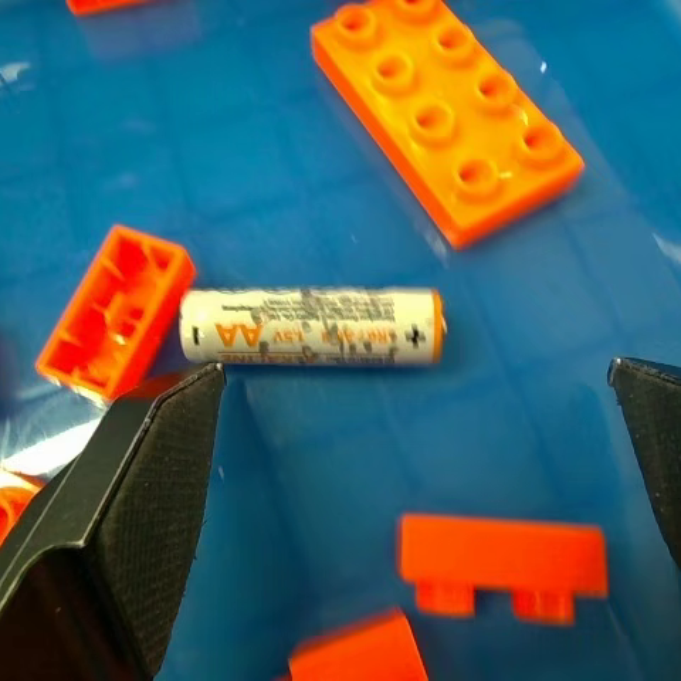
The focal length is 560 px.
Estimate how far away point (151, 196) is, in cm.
12.8
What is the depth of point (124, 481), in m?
0.063
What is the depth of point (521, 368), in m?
0.113
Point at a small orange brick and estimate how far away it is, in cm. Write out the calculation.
Pixel: (111, 322)
Endpoints: (78, 390), (162, 239)
Apparent size = √((162 - 78)² + (390 - 239)²) = 173 px
Actual size ≈ 3.3 cm
Depth = focal length · actual size / apparent size = 560 · 3.3 / 173 = 10.7 cm
